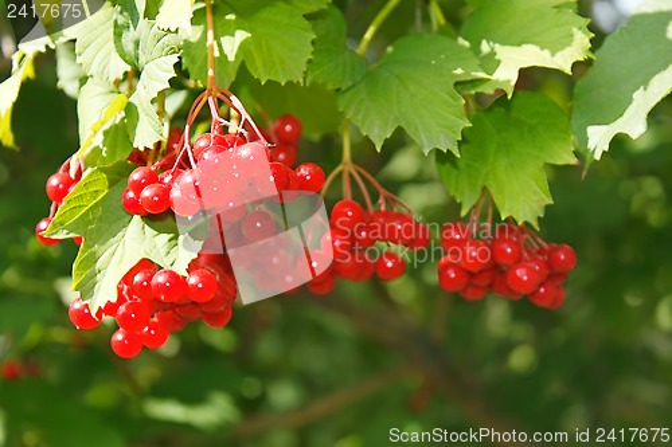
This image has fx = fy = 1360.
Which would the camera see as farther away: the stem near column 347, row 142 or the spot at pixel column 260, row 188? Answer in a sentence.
In this photo, of the stem near column 347, row 142 and the spot at pixel column 260, row 188, the more distant one is the stem near column 347, row 142.

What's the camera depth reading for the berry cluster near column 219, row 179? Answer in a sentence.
The estimated depth of the berry cluster near column 219, row 179 from the camera is 35.5 centimetres.

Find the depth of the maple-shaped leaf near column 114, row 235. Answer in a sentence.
The maple-shaped leaf near column 114, row 235 appears at a camera distance of 38.0 centimetres.

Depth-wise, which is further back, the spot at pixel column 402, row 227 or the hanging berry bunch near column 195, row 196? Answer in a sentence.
Of the spot at pixel column 402, row 227 and the hanging berry bunch near column 195, row 196, the more distant from the viewpoint is the spot at pixel column 402, row 227.

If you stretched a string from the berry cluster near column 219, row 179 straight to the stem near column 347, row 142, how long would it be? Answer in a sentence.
The distance of the berry cluster near column 219, row 179 from the stem near column 347, row 142 is about 8.6 centimetres.

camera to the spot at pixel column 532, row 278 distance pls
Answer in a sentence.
The estimated depth of the spot at pixel column 532, row 278 from the camera is 41.8 centimetres.

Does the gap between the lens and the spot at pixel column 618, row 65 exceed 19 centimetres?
yes

